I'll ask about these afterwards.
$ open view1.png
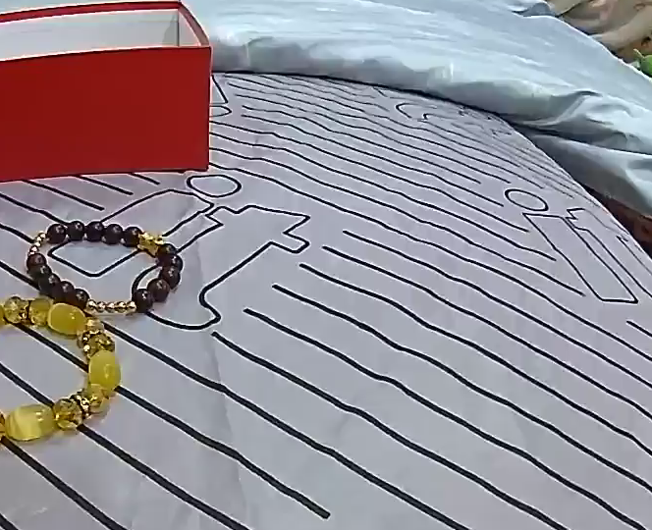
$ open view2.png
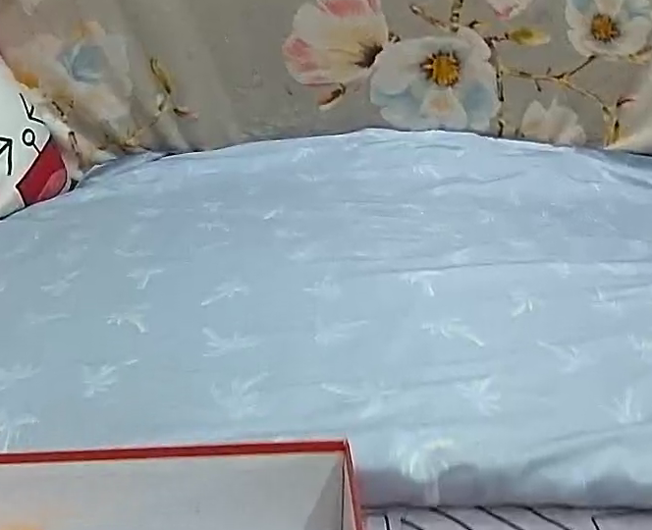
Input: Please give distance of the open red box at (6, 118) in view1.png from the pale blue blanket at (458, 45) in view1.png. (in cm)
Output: 48 cm.
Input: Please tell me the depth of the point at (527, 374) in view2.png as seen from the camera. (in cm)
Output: 41 cm.
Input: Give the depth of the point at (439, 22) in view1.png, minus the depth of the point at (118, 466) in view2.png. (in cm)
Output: 46 cm.
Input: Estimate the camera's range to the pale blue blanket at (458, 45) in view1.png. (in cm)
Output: 61 cm.
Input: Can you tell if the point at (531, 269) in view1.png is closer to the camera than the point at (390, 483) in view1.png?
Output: No.
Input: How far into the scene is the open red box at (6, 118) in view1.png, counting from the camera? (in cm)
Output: 26 cm.
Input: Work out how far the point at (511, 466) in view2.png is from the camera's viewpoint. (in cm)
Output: 32 cm.
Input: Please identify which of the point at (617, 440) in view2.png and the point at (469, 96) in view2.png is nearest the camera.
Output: The point at (617, 440) in view2.png.
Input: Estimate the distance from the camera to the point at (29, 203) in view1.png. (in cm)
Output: 26 cm.
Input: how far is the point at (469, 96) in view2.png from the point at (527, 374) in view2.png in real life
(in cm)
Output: 74 cm.
